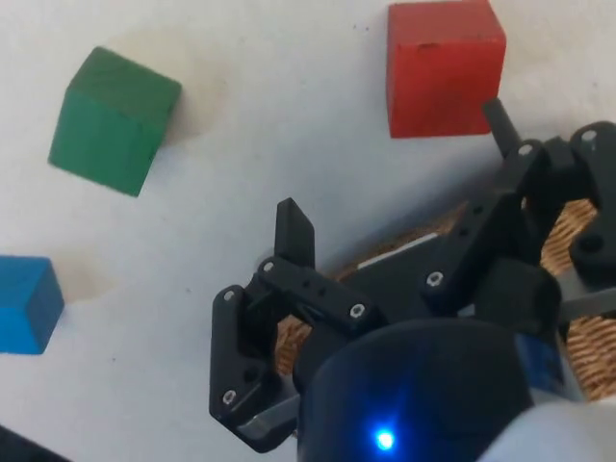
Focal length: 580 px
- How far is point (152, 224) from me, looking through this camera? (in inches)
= 15.8
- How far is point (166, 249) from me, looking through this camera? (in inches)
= 16.4
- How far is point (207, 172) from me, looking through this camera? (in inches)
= 14.6
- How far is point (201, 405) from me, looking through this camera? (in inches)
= 21.4
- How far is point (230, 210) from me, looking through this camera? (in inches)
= 15.4
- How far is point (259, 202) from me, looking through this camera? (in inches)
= 15.1
